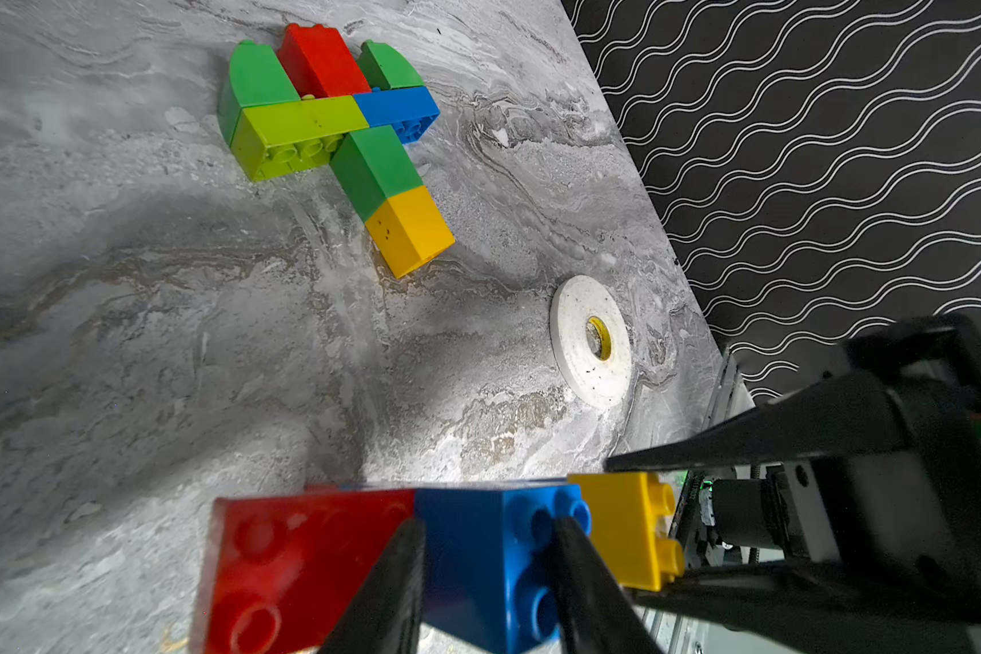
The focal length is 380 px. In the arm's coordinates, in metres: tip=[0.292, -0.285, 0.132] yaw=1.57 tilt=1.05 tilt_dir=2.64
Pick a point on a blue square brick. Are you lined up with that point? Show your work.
Blue square brick: pixel (485, 570)
Going straight down, the gripper lands at: (490, 542)
Error right in the image ≈ -0.008 m
Error up in the image ≈ -0.005 m
Image right, in the arm's axes = (cos(yaw), sin(yaw)) = (cos(1.57), sin(1.57)) = (0.001, 1.000)
Image up, in the arm's axes = (-sin(yaw), cos(yaw)) = (-1.000, 0.001)
Move = error right × image right + error up × image up = -0.008 × (0.001, 1.000) + (-0.005) × (-1.000, 0.001) = (0.005, -0.008) m
Target = tip + move = (0.292, -0.285) + (0.005, -0.008) = (0.297, -0.293) m
Length of the move = √(0.005² + (-0.008)²) = 0.009 m
Lined up (within 0.02 m)? 0.009 < 0.02, so yes
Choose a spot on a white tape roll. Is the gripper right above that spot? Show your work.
White tape roll: pixel (592, 342)
Going straight down, the gripper lands at: (490, 542)
Error right in the image ≈ 0.234 m
Error up in the image ≈ 0.141 m
Image right, in the arm's axes = (cos(yaw), sin(yaw)) = (cos(1.57), sin(1.57)) = (0.001, 1.000)
Image up, in the arm's axes = (-sin(yaw), cos(yaw)) = (-1.000, 0.001)
Move = error right × image right + error up × image up = 0.234 × (0.001, 1.000) + 0.141 × (-1.000, 0.001) = (-0.141, 0.234) m
Target = tip + move = (0.292, -0.285) + (-0.141, 0.234) = (0.151, -0.051) m
Length of the move = √((-0.141)² + 0.234²) = 0.273 m
Lined up (within 0.02 m)? 0.273 ≥ 0.02, so no
